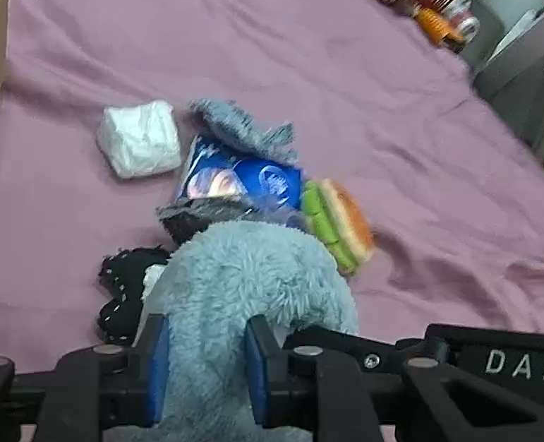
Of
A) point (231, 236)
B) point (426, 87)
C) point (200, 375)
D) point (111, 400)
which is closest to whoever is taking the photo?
point (111, 400)

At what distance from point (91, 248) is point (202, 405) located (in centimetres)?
14.9

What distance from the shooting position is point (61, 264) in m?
0.249

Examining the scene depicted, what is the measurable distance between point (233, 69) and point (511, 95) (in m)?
0.821

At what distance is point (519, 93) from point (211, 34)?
80.8 cm

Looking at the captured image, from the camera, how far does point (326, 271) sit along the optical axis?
164 millimetres

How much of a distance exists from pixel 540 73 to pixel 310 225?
832 mm

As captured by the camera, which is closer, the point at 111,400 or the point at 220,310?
the point at 111,400

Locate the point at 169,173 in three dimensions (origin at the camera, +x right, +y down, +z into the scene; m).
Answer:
(-0.061, -0.028, 0.308)

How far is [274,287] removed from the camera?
0.152m

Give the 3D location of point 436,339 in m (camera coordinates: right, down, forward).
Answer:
(0.042, 0.030, 0.125)

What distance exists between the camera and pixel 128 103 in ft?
1.027

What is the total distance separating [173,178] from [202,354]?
0.185 meters

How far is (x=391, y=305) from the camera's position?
32.8 cm

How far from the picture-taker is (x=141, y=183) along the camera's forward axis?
0.974 feet

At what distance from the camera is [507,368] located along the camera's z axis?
0.110m

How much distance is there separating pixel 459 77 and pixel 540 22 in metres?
0.135

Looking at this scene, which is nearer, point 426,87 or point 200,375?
point 200,375

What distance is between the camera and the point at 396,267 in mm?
346

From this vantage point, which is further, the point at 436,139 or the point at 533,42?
the point at 533,42

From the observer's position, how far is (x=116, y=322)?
9.20 inches

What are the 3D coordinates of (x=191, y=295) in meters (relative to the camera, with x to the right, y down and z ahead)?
(-0.023, 0.021, 0.146)

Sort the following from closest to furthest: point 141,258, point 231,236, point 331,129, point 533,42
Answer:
point 231,236 < point 141,258 < point 331,129 < point 533,42
